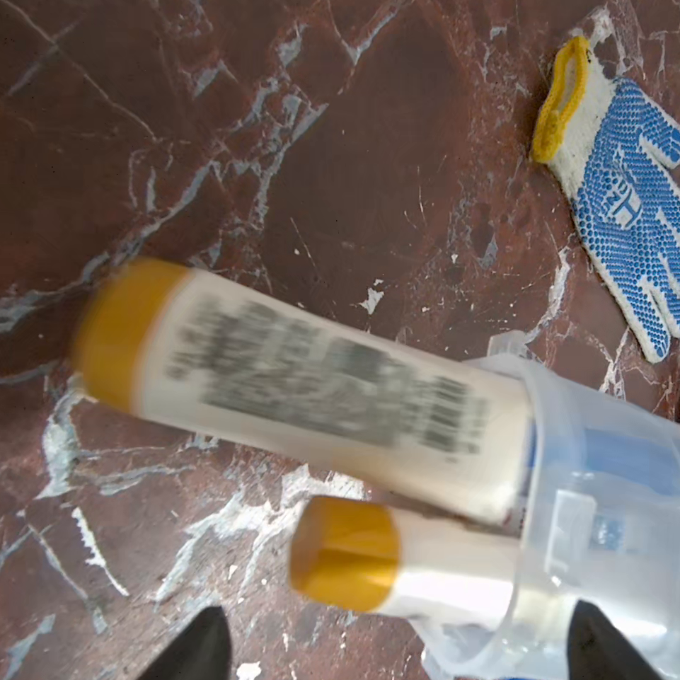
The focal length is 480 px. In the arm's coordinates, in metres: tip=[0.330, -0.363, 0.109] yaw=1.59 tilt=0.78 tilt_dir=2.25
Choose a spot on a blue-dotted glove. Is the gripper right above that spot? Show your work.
Blue-dotted glove: at (614, 154)
Spot straight below the gripper: (231, 507)
Error right in the image ≈ 0.239 m
Error up in the image ≈ 0.168 m
Image right, in the arm's axes = (cos(yaw), sin(yaw)) = (cos(1.59), sin(1.59)) = (-0.019, 1.000)
Image up, in the arm's axes = (-sin(yaw), cos(yaw)) = (-1.000, -0.019)
Move = error right · image right + error up · image up = 0.239 · (-0.019, 1.000) + 0.168 · (-1.000, -0.019) = (-0.173, 0.236) m
Target = tip + move = (0.330, -0.363) + (-0.173, 0.236) = (0.157, -0.127) m
Length of the move = √((-0.173)² + 0.236²) = 0.293 m
Lined up (within 0.02 m)? 0.293 ≥ 0.02, so no
